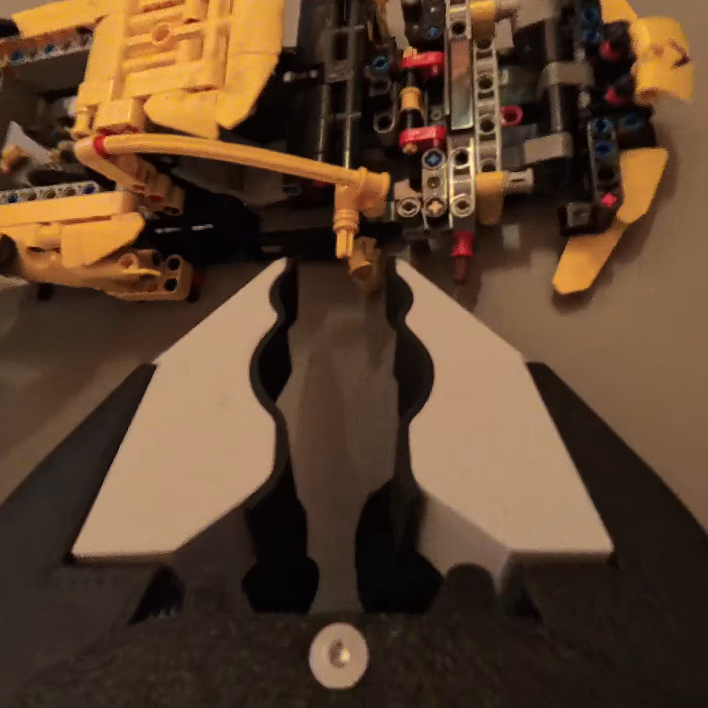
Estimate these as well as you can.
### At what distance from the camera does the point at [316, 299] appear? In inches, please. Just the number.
7.1

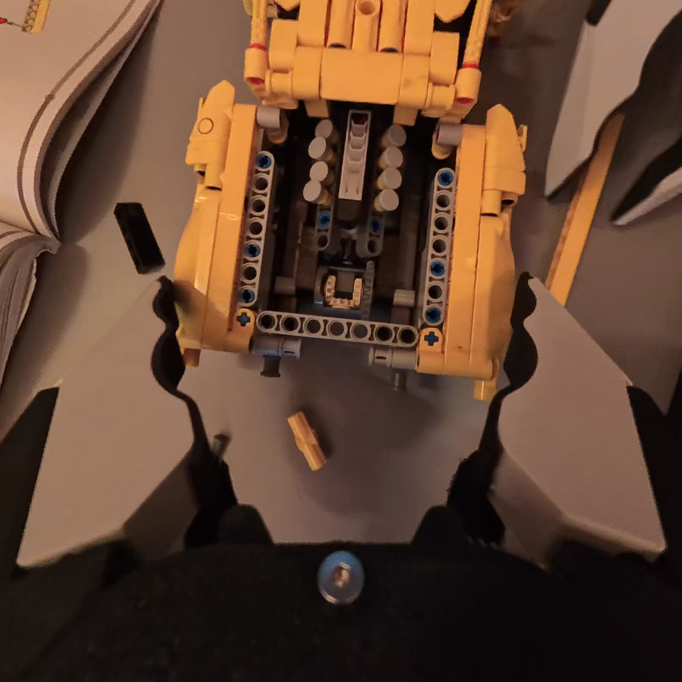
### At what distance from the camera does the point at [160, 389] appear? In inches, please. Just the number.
3.3

